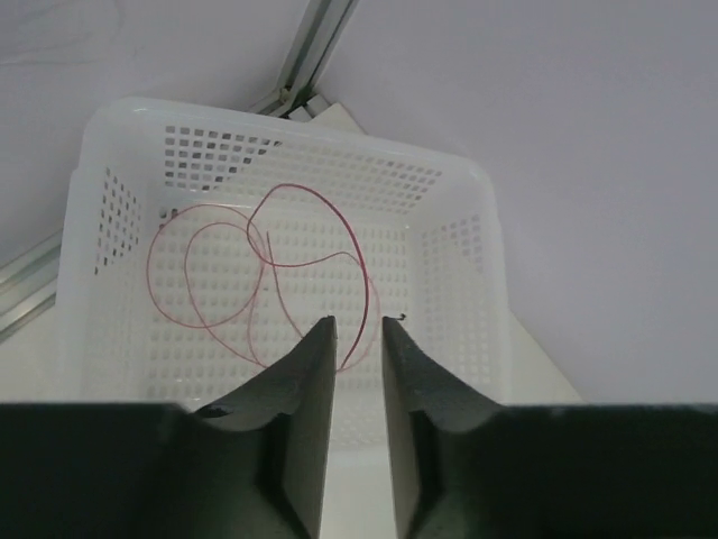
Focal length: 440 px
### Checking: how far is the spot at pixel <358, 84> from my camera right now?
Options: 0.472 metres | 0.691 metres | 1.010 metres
0.472 metres

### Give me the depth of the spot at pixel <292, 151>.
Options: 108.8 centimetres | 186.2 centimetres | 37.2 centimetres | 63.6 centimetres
37.2 centimetres

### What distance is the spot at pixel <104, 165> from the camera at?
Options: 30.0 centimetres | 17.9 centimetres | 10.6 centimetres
30.0 centimetres

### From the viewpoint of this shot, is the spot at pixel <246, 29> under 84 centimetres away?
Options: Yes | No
Yes

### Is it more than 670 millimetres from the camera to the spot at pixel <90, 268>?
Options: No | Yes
No

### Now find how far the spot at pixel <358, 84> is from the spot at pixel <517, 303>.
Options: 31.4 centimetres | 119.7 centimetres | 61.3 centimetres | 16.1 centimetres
31.4 centimetres

